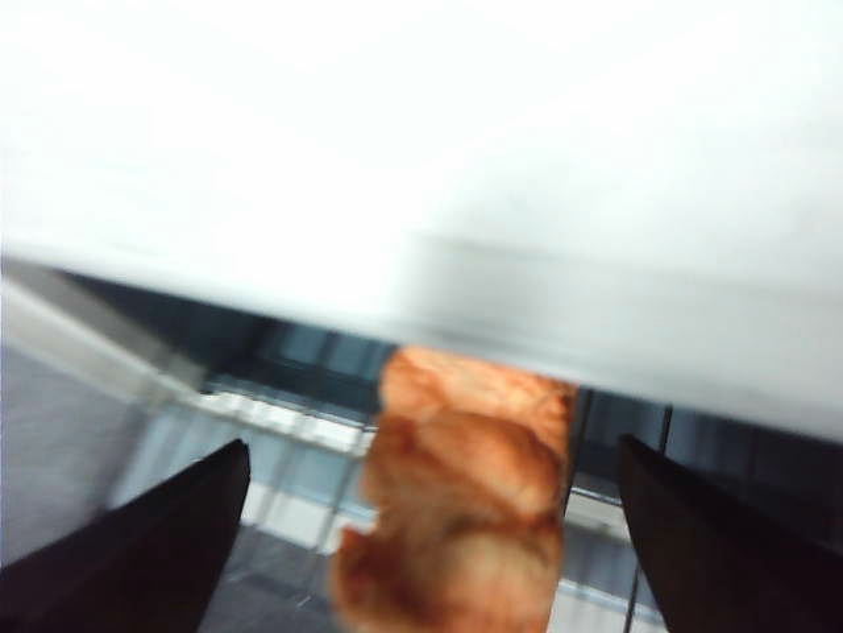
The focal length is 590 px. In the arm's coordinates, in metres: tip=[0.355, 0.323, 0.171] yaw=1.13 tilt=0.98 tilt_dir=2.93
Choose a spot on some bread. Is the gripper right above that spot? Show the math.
Bread: at (462, 516)
Going straight down, the gripper lands at: (436, 457)
Gap right in the picture ≈ 0.012 m
Gap up in the picture ≈ -0.018 m
Picture right, in the arm's axes = (cos(yaw), sin(yaw)) = (cos(1.13), sin(1.13)) = (0.427, 0.904)
Picture up, in the arm's axes = (-sin(yaw), cos(yaw)) = (-0.904, 0.427)
Move = gap right * picture right + gap up * picture up = 0.012 * (0.427, 0.904) + (-0.018) * (-0.904, 0.427) = (0.021, 0.003) m
Target = tip + move = (0.355, 0.323) + (0.021, 0.003) = (0.376, 0.326) m
Distance to move = sqrt(0.021^2 + 0.003^2) = 0.021 m
Lined up (within 0.02 m)? 0.021 >= 0.02, so no
